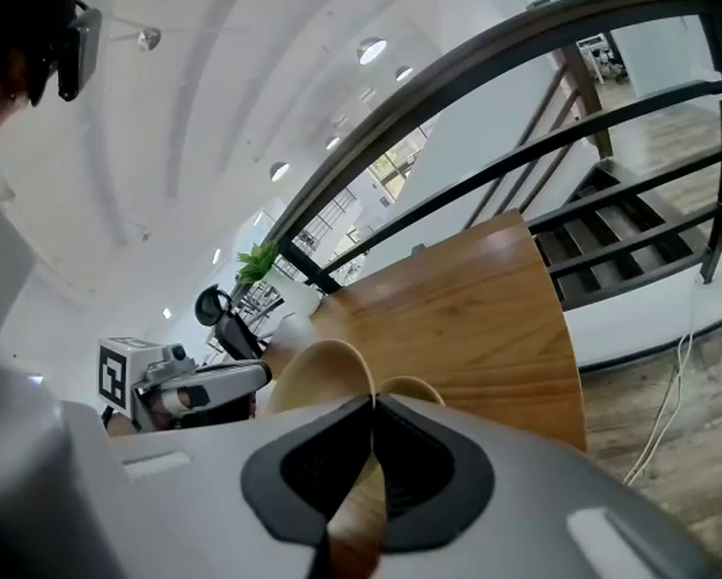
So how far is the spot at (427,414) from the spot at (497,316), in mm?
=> approx. 191 millimetres
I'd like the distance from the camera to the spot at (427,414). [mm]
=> approx. 82 millimetres
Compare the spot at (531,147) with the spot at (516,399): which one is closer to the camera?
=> the spot at (516,399)
